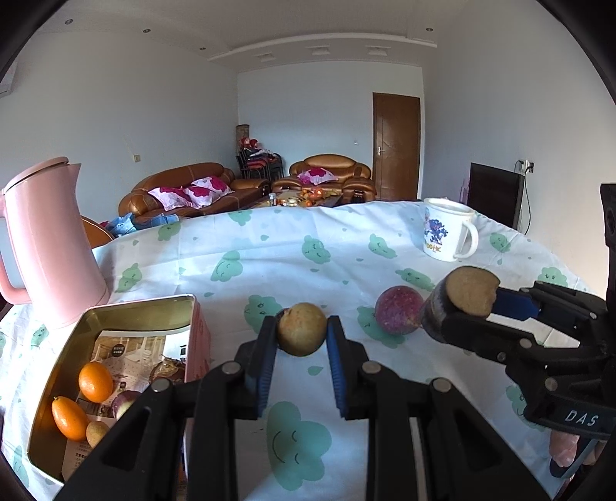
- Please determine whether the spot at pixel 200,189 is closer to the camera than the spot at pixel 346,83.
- Yes.
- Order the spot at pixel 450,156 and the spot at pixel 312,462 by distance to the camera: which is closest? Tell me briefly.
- Should be the spot at pixel 312,462.
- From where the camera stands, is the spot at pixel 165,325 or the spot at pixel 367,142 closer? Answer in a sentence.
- The nearer one is the spot at pixel 165,325.
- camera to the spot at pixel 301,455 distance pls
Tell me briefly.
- 0.12 m, roughly.
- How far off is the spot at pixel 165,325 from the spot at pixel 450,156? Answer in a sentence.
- It comes to 3.60 m.
